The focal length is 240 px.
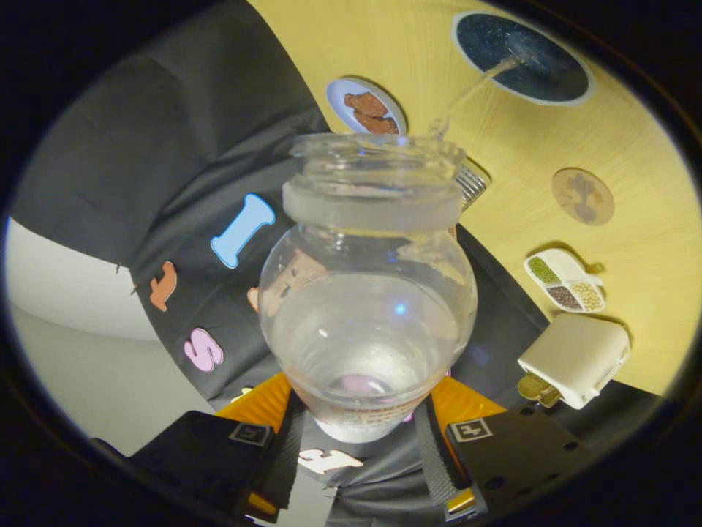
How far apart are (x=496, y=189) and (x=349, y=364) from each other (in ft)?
1.27

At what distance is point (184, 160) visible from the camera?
0.76m

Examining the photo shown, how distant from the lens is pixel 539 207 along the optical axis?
25.6 centimetres

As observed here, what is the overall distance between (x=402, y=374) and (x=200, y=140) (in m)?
1.12

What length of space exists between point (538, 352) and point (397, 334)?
1.483 ft

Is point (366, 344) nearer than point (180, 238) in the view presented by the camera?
Yes

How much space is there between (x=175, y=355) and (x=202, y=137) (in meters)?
1.22

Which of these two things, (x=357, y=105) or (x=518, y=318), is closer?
(x=357, y=105)

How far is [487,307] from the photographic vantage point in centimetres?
60.9

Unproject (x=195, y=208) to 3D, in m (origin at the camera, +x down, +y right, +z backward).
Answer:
(-0.293, -0.707, -0.899)

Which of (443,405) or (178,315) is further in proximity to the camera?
(178,315)

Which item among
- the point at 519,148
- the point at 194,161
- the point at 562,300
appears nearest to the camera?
the point at 519,148

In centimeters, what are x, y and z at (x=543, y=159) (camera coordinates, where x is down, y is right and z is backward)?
(-14.5, 22.1, -18.5)

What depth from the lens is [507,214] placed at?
1.117 ft

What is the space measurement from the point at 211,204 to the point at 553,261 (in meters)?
1.13

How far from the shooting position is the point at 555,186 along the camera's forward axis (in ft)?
0.65

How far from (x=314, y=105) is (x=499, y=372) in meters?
1.24

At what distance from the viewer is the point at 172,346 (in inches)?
37.13

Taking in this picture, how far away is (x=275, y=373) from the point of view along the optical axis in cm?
76.0

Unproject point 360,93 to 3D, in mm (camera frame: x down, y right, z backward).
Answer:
(-338, 12, -313)

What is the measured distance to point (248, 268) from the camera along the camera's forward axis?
82.3 centimetres

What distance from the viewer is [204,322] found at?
88.1cm

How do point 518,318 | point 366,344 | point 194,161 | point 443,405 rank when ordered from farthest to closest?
1. point 194,161
2. point 518,318
3. point 443,405
4. point 366,344
